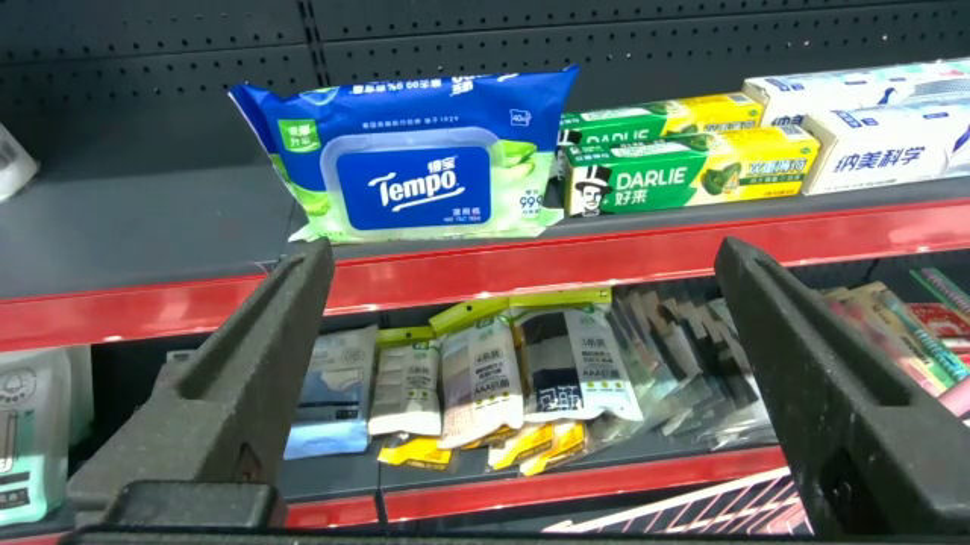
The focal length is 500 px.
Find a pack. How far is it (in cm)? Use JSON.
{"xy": [413, 159], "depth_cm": 32.6}
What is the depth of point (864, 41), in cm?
62.8
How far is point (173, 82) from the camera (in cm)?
53.2
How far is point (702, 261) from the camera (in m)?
0.414
